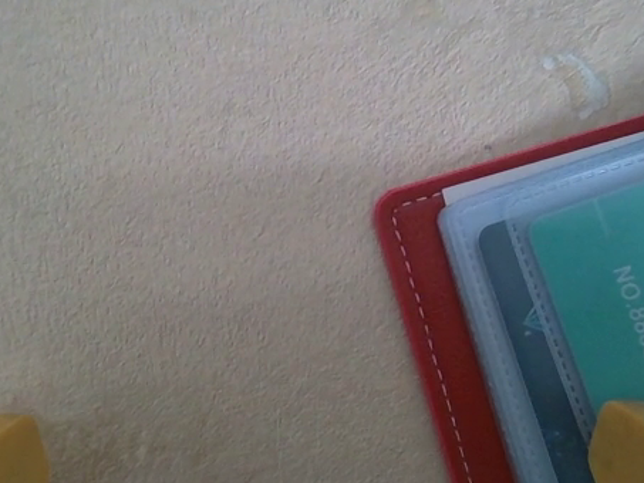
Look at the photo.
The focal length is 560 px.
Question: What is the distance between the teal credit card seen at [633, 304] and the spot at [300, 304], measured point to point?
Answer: approx. 2.2 in

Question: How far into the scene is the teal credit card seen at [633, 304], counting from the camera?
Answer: approx. 3.7 in

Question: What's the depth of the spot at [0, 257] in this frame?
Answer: approx. 3.8 in

